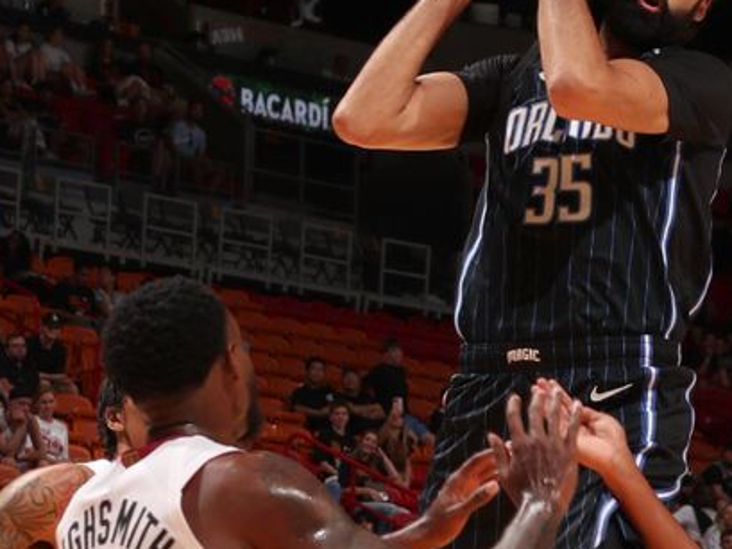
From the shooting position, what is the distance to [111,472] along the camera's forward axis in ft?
13.8

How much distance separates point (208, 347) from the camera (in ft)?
13.7

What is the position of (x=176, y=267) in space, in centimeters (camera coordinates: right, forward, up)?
(-172, 2111, 7)

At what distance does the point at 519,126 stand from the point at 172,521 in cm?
156

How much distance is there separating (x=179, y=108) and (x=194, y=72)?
172 centimetres

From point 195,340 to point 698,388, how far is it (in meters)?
18.2

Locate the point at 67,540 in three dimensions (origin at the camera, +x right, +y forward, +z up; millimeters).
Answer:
(-536, 4203, -478)

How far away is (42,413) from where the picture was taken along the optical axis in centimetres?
1427

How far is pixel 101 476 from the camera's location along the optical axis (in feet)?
13.9

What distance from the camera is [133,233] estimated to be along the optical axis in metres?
21.0

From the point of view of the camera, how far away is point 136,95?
21848 millimetres

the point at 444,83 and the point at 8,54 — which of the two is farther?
the point at 8,54

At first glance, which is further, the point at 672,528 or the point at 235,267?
the point at 235,267

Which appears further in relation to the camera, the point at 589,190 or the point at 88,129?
the point at 88,129

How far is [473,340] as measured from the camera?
5.12m

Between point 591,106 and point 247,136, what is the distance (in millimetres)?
18661

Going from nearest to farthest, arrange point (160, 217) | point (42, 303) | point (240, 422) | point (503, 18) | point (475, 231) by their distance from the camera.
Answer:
point (240, 422) < point (475, 231) < point (42, 303) < point (160, 217) < point (503, 18)

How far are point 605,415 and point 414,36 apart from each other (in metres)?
1.02

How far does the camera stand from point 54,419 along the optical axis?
14.6 m

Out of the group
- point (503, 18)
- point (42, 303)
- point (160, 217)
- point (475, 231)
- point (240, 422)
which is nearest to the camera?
point (240, 422)

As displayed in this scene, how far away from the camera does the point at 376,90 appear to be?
5187 millimetres

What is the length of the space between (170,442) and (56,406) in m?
11.2

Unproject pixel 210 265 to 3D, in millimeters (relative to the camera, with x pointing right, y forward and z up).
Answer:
(-1438, 21459, 84)
